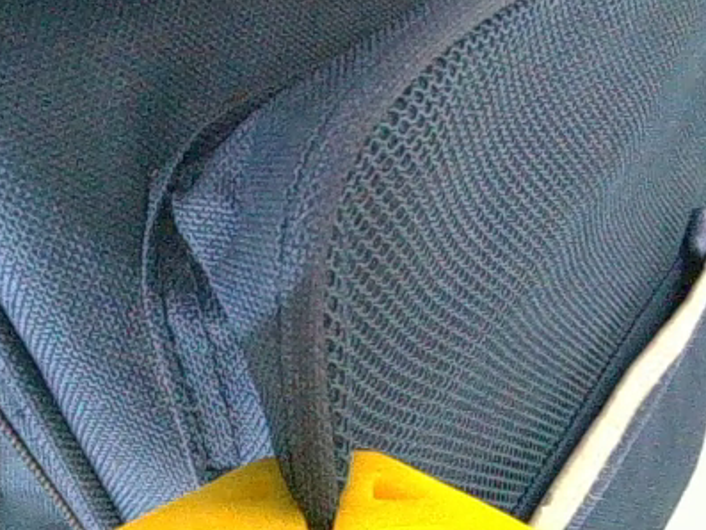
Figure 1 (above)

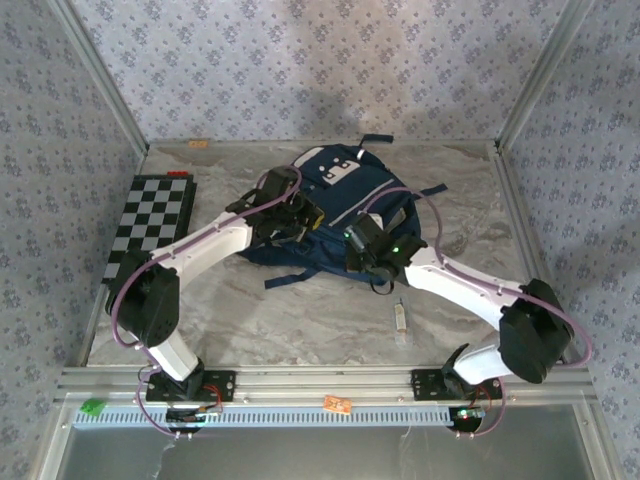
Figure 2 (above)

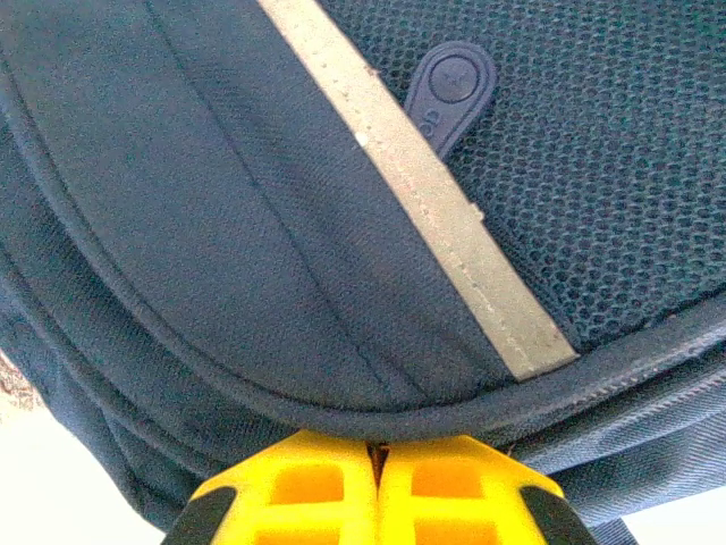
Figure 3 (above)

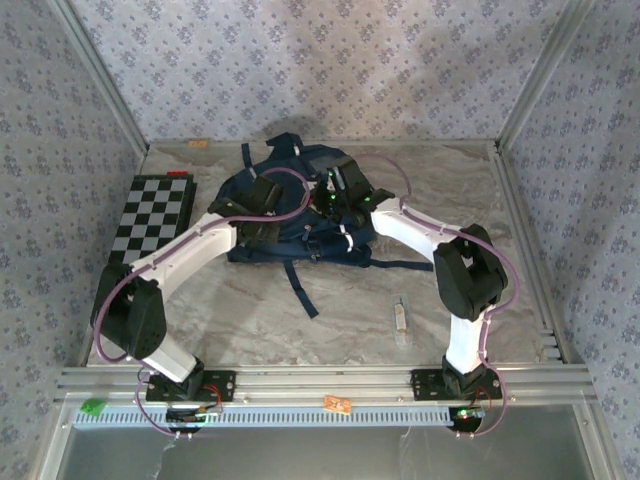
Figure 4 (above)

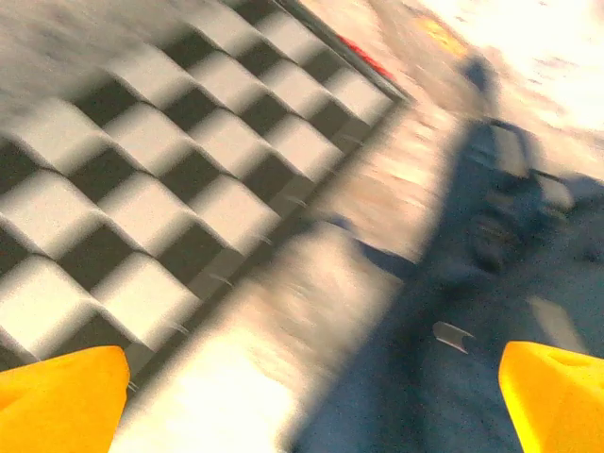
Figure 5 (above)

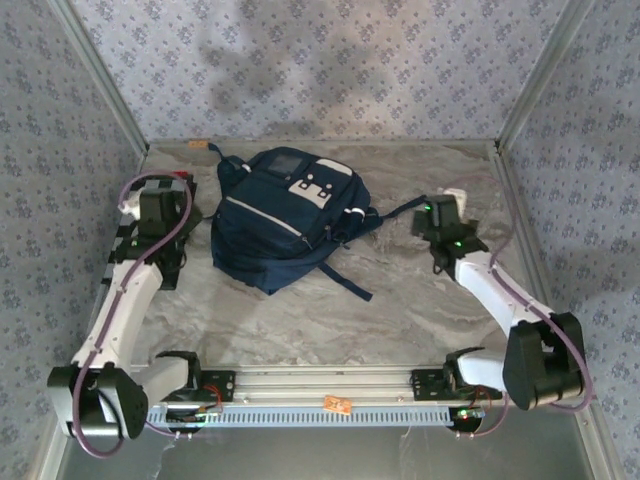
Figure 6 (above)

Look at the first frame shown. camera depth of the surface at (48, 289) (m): 0.094
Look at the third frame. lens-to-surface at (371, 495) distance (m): 0.062
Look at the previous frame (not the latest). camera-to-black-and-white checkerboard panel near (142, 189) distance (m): 0.240
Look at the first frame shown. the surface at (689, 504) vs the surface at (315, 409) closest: surface at (315, 409)
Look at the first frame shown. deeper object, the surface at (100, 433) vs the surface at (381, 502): surface at (100, 433)
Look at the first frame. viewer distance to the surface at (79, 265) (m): 0.095
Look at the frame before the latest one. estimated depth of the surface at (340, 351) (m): 0.278
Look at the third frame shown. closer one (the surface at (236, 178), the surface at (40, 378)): surface at (236, 178)
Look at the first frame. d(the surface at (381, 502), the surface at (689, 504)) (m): 0.623
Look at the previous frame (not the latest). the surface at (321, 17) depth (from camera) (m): 0.390
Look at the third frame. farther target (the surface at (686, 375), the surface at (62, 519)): surface at (62, 519)
